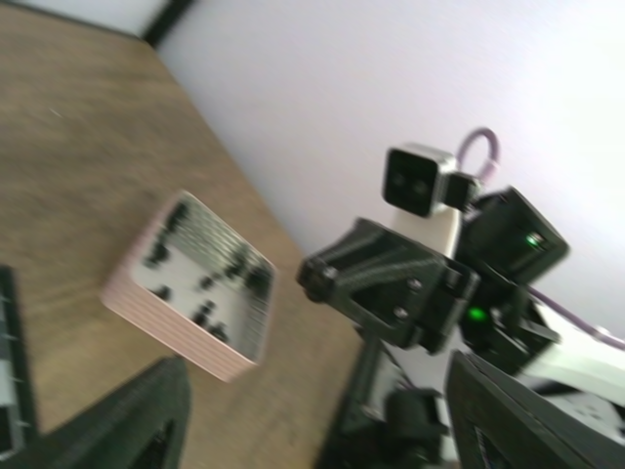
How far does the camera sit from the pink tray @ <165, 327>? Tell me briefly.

0.385 meters from the camera.

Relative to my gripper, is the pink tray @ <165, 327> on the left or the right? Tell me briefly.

That's left.

